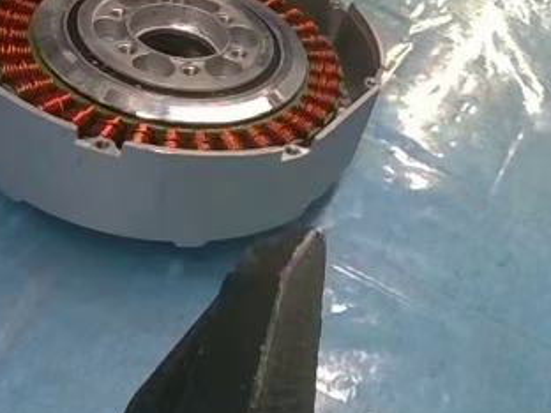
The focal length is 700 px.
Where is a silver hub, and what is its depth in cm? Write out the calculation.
Location: (166, 48)
Edges: (33, 29), (306, 65)
Size in pixels = √((306 - 33)² + (65 - 29)²) = 275 px
Real size ≈ 5.9 cm
Depth = focal length · real size / size in pixels = 700 · 5.9 / 275 = 15.0 cm
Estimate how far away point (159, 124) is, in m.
0.136
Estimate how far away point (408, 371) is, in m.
0.147
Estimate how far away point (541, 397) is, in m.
0.152
